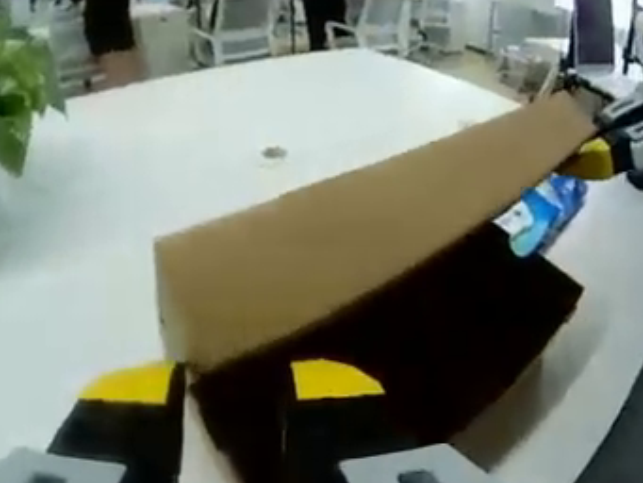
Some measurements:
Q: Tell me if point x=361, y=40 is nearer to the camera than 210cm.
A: no
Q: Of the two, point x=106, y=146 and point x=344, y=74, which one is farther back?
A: That's point x=344, y=74.
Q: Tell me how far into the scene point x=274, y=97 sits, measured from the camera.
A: Roughly 84.8cm from the viewpoint.
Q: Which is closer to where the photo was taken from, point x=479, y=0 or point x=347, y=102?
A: The nearer one is point x=347, y=102.
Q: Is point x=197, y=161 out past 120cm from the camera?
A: no
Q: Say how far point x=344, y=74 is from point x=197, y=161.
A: roughly 59.1cm
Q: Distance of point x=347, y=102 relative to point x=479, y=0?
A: Around 478.7cm.
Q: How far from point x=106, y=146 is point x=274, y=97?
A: It comes to 39.1cm.
